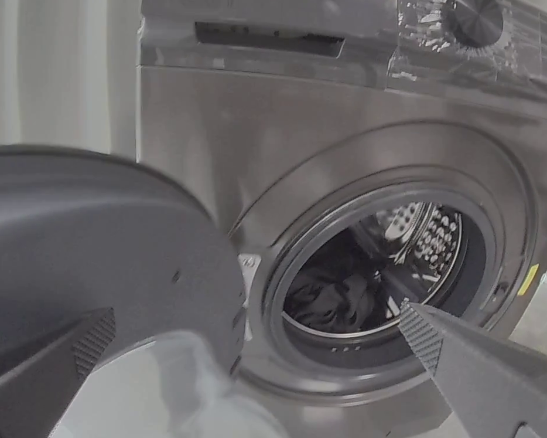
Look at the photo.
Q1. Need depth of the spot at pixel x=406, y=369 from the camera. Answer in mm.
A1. 453 mm.

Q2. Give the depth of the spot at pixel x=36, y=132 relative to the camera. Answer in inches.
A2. 21.3 in.

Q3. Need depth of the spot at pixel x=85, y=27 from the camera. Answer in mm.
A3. 485 mm.

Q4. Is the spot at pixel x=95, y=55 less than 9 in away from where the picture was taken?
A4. No.

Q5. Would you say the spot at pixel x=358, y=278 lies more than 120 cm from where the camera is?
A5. No.

